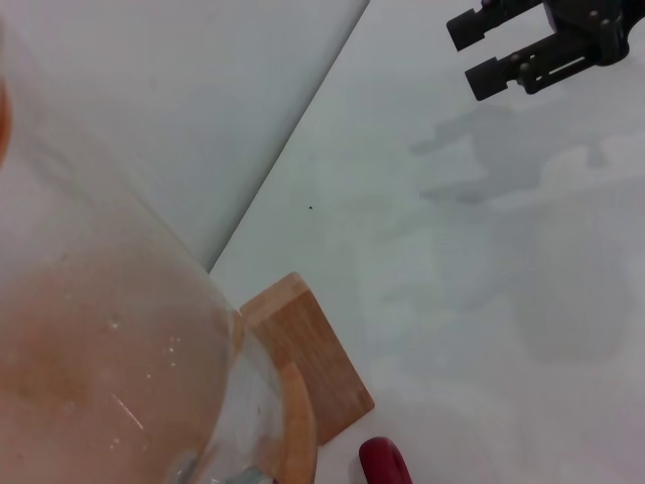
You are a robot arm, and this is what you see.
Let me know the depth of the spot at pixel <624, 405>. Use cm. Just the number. 31.3
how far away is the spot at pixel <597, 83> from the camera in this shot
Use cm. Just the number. 44.5
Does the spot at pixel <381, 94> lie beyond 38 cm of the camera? Yes
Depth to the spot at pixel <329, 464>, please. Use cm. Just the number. 34.3
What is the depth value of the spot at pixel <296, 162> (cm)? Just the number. 49.7
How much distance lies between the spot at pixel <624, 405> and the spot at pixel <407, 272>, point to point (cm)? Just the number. 14.4
